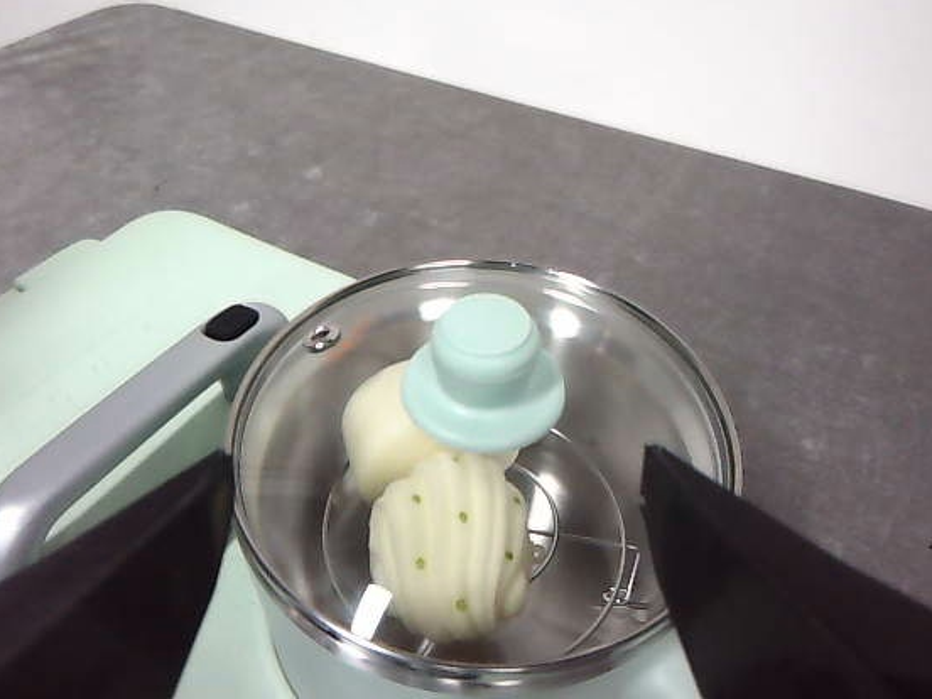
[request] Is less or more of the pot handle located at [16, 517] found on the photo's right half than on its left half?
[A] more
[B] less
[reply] B
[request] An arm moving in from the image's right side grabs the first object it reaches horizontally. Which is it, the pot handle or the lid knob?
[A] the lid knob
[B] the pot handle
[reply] A
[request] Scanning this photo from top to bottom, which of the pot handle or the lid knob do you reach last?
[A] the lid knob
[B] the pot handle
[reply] B
